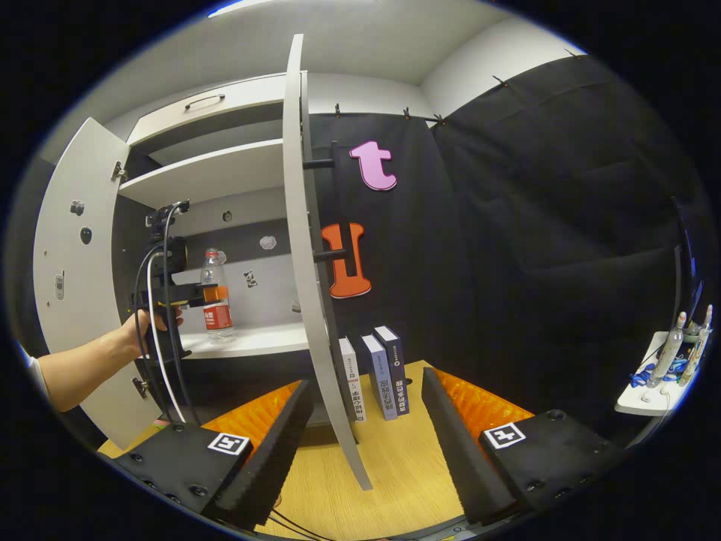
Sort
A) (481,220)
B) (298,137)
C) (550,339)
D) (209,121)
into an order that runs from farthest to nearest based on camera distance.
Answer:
(481,220)
(550,339)
(209,121)
(298,137)

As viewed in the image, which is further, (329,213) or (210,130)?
(329,213)

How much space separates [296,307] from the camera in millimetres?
783

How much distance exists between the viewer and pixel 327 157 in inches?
40.43

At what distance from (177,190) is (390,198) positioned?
2.867 ft

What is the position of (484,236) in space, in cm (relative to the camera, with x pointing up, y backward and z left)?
(18.0, -98.8, -56.8)

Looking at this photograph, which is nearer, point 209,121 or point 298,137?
point 298,137

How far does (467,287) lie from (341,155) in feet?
3.10

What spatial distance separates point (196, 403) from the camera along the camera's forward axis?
0.48 meters

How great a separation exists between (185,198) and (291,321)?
59.4 cm

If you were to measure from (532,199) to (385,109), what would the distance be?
1.09 metres

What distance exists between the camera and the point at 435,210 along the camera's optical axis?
109.0 cm

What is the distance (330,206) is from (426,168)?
1.818 ft

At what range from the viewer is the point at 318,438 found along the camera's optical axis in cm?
53.9

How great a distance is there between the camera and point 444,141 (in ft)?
3.71

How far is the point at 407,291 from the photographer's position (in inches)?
41.37

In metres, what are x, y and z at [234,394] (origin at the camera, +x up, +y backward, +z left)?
(-0.426, -0.572, 0.386)

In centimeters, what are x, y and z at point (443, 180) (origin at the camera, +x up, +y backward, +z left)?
(52.4, -110.7, -42.5)

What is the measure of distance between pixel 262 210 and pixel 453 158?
995 mm

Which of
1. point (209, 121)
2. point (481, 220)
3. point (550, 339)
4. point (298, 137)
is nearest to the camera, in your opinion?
point (298, 137)

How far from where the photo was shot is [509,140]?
0.74m

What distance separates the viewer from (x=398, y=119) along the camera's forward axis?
1.14 m

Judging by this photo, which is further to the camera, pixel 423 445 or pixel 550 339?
pixel 550 339
